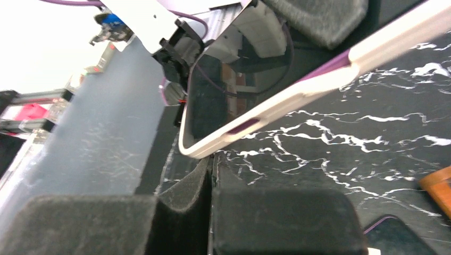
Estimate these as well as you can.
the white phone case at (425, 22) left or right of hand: right
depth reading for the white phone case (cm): 5.3
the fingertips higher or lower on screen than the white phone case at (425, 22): lower
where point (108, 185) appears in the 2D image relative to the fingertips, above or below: below
